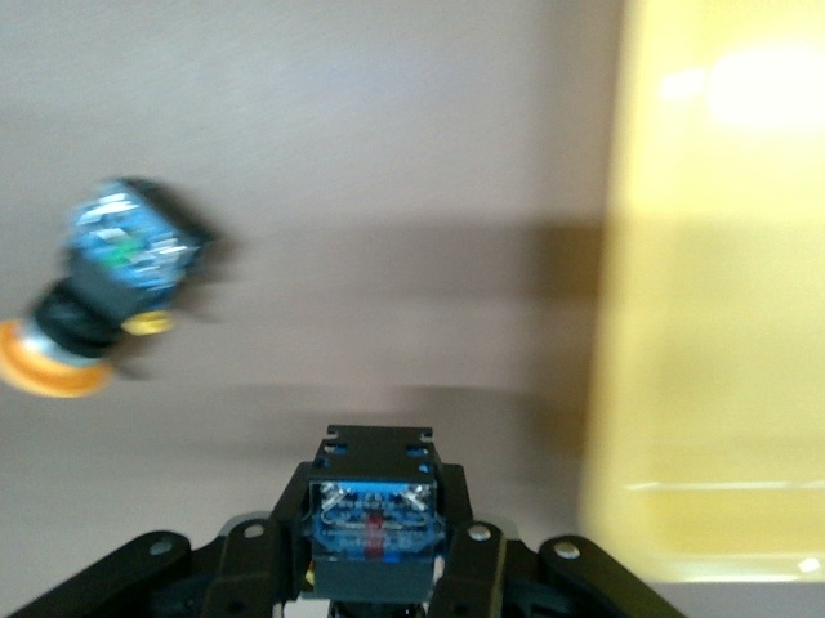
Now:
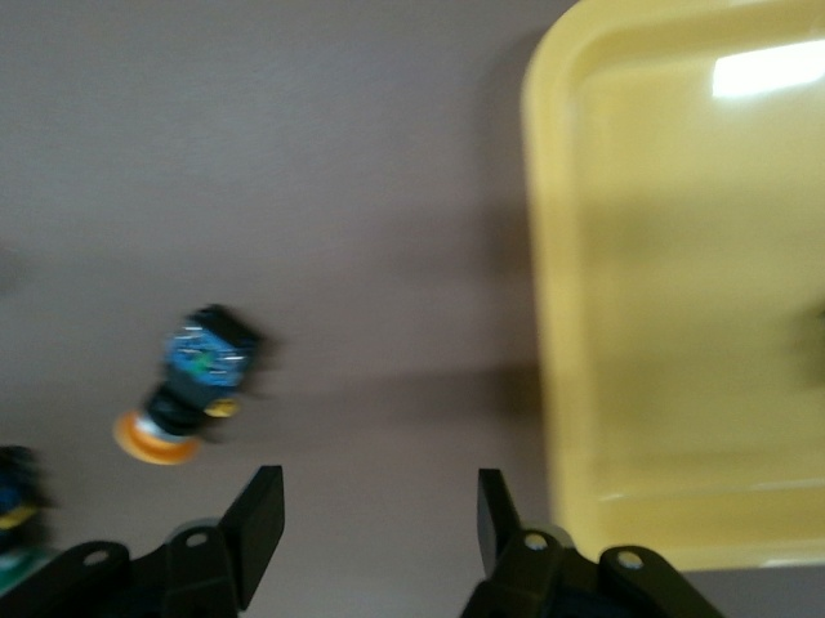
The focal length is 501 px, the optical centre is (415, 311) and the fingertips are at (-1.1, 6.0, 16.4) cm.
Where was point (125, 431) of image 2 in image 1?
[1, 348]
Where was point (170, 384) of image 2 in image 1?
[74, 280]
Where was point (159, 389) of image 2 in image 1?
[55, 287]
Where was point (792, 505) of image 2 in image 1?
out of view
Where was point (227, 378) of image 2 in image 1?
[160, 278]
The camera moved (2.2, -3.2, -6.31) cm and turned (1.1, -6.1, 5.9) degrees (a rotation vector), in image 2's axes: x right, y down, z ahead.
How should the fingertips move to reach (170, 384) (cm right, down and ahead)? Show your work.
In image 1: (74, 280)
Lens distortion: small
Without the rotation = (74, 280) rotated by (-1.1, 6.1, -5.9) degrees = (146, 322)
Disparity in y = 322 − 384 = -62 px
Pixels from centre = 322 − 311 = 11 px
Depth = (focal length × move down − pixels from centre × move ahead) ÷ disparity = (501 × (-3.2) − 11 × (-6.31)) ÷ (-62) = (-1603.2 − (-69.41)) ÷ (-62) = -1533.79 ÷ (-62) = 24.7 cm
Right of the camera ≈ -12.2 cm
Down from the camera ≈ 3.7 cm
From the fingertips = (right, down, depth) − fingertips = (-12.2, 3.7, 24.7) − (-1.1, 6.0, 16.4) = (-11.1, -2.3, 8.3) cm
Is that point where the fingertips would close? no
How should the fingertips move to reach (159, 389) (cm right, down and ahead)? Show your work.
In image 1: (55, 287)
Lens distortion: small
Without the rotation = (55, 287) rotated by (-1.1, 6.1, -5.9) degrees = (130, 330)
Disparity in y = 330 − 389 = -59 px
Pixels from centre = 330 − 311 = 19 px
Depth = (focal length × move down − pixels from centre × move ahead) ÷ disparity = (501 × (-3.2) − 19 × (-6.31)) ÷ (-59) = (-1603.2 − (-119.89)) ÷ (-59) = -1483.31 ÷ (-59) = 25.1 cm
Right of the camera ≈ -13.0 cm
Down from the camera ≈ 4.0 cm
From the fingertips = (right, down, depth) − fingertips = (-13.0, 4.0, 25.1) − (-1.1, 6.0, 16.4) = (-11.9, -2.0, 8.7) cm
Is that point where the fingertips would close? no
